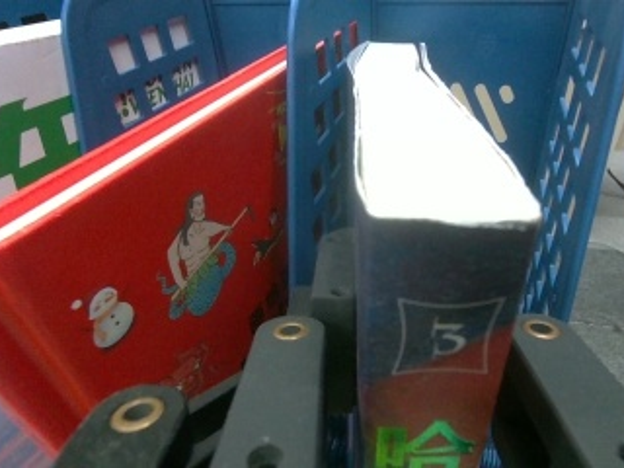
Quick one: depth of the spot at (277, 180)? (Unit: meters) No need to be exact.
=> approximately 0.14 m
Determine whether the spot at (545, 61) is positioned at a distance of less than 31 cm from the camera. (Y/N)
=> Y
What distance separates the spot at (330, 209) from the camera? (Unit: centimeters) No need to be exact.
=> approximately 17 cm
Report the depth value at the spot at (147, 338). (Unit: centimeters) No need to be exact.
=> approximately 10 cm
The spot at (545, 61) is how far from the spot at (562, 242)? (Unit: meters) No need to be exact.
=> approximately 0.09 m
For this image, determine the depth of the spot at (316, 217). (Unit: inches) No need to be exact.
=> approximately 6 in
